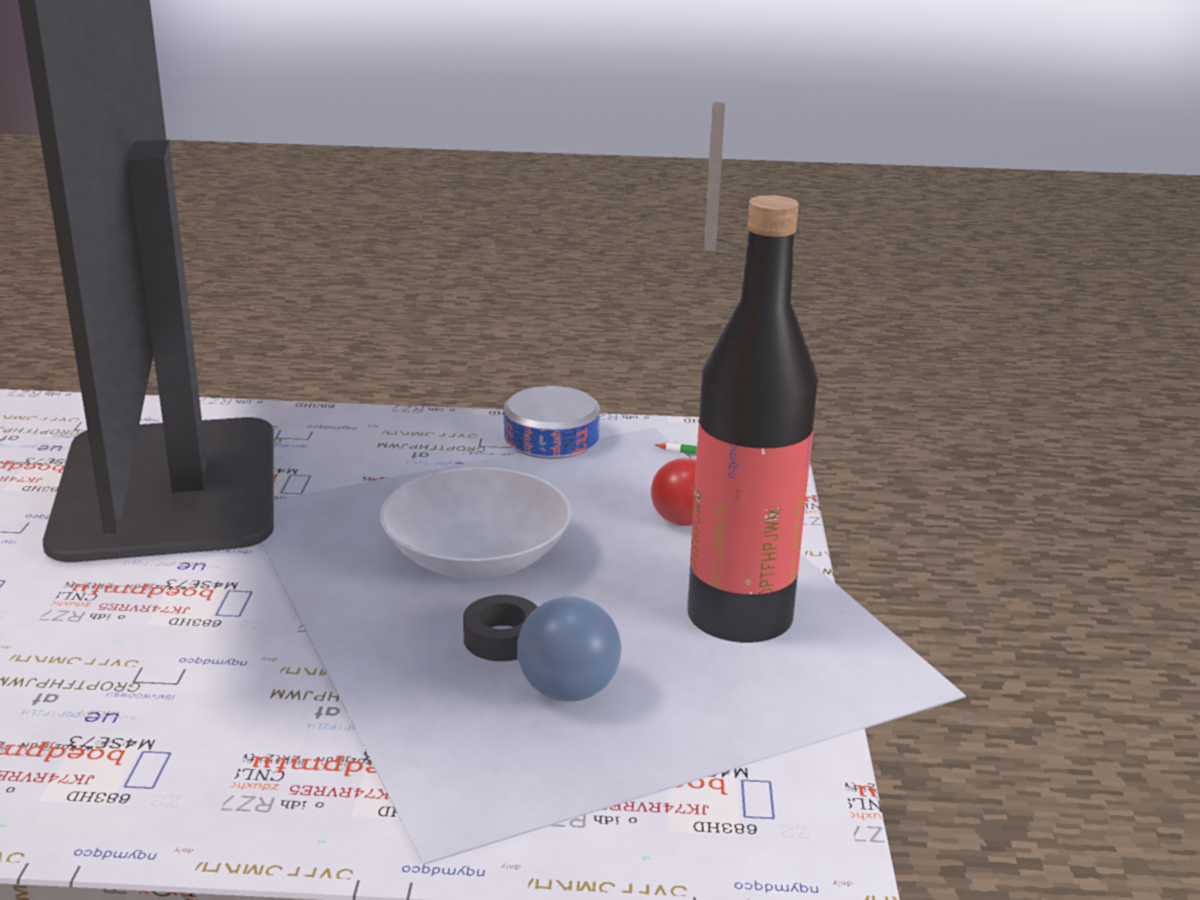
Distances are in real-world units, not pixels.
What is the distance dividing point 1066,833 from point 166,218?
1604 millimetres

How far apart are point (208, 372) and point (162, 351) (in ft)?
8.17

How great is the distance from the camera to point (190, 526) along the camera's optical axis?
41.37 inches

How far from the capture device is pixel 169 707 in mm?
869

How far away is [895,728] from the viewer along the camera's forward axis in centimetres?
222.7

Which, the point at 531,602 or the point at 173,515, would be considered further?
the point at 173,515

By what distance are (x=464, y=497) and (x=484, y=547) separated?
0.06 meters

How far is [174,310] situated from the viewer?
3.388 feet

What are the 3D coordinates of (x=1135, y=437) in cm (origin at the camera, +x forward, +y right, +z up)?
(323.1, 126.3, 2.9)

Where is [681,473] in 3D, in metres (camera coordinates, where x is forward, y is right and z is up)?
(1.061, 0.063, -0.018)

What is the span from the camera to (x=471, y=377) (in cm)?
345.5

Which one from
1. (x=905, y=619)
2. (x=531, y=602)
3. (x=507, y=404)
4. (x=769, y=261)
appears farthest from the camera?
(x=905, y=619)

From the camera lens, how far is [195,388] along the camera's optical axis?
1.09 meters

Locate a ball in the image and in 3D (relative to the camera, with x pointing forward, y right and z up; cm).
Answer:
[569,649], at (84.4, -1.9, -12.3)

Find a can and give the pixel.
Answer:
[551, 422]

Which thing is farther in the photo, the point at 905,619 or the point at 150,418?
the point at 905,619

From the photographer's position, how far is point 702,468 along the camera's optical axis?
2.989ft

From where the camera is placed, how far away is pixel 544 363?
3.55m

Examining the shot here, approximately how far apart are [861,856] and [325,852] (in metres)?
0.30
